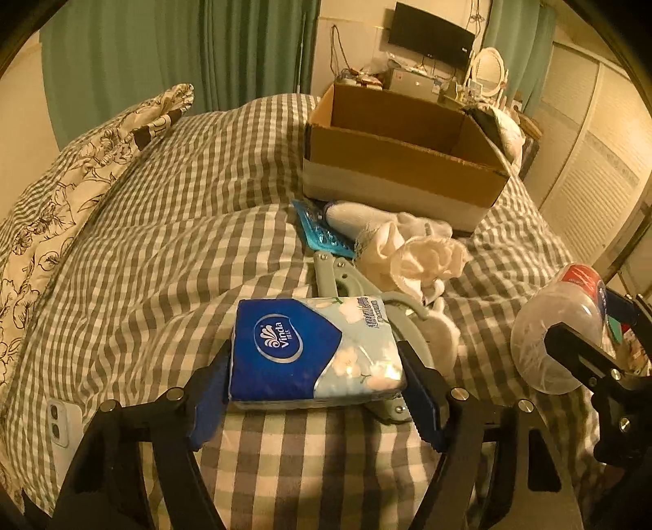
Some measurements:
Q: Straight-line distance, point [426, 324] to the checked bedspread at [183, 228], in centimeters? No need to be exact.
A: about 27 centimeters
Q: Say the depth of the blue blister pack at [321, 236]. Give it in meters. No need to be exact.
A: about 0.21 meters
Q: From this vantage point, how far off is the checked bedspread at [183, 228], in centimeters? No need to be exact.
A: about 26 centimeters
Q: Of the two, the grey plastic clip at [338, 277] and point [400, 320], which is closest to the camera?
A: point [400, 320]
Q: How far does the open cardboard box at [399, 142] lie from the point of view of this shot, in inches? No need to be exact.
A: about 8 inches
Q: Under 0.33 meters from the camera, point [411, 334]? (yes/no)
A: yes
